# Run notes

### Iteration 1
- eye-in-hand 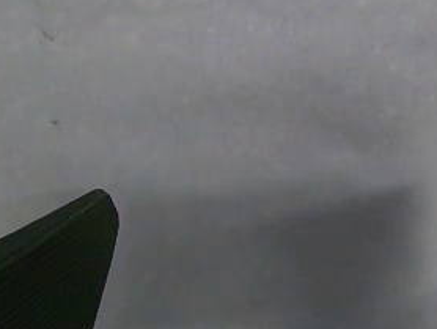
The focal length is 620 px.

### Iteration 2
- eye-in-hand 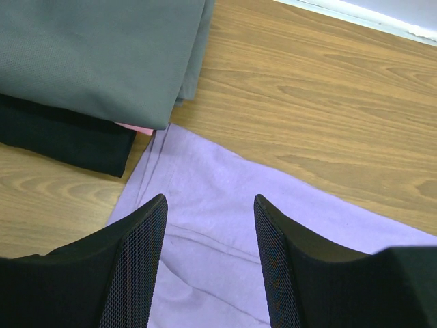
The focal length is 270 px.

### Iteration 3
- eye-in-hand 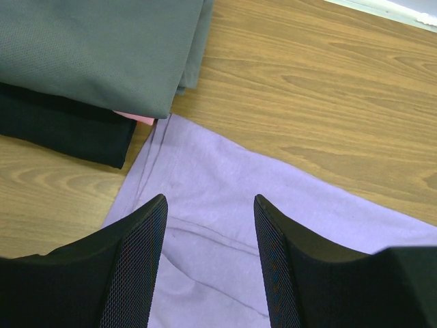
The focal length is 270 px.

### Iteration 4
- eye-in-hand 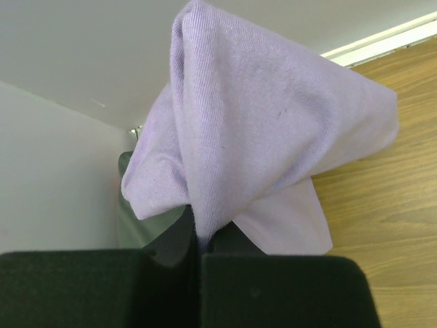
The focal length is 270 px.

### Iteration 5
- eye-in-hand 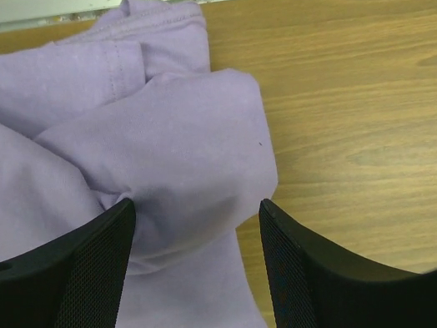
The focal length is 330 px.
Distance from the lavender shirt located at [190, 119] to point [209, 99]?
1.5 cm.
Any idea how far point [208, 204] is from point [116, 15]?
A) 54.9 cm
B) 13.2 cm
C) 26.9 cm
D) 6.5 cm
B) 13.2 cm
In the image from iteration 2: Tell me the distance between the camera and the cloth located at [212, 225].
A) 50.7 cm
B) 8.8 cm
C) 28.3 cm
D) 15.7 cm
C) 28.3 cm
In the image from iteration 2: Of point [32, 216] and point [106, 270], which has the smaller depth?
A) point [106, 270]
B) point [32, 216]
A) point [106, 270]
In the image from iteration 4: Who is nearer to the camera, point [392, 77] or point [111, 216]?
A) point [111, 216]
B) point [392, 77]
B) point [392, 77]
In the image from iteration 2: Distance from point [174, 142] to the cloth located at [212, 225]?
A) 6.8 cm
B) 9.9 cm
B) 9.9 cm
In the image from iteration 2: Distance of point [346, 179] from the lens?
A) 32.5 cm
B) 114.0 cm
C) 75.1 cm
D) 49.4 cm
A) 32.5 cm
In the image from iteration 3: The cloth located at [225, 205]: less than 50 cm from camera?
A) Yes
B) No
A) Yes
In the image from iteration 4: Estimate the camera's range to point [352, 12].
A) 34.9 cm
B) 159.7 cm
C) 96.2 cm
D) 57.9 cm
A) 34.9 cm
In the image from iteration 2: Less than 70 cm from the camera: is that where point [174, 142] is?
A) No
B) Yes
B) Yes
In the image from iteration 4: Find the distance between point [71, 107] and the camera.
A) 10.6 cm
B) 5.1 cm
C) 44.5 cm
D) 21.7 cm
C) 44.5 cm
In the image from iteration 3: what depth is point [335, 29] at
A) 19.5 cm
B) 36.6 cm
B) 36.6 cm
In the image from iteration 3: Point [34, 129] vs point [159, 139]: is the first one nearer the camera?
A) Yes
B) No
A) Yes
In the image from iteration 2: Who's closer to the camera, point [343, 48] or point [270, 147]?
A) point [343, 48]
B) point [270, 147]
B) point [270, 147]
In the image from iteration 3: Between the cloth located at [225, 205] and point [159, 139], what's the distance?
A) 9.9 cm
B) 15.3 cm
A) 9.9 cm
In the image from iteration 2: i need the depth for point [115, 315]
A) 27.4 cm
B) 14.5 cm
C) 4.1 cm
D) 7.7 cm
D) 7.7 cm
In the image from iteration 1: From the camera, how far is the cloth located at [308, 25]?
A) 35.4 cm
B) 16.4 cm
B) 16.4 cm
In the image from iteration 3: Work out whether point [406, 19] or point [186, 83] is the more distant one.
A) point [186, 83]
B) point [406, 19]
B) point [406, 19]
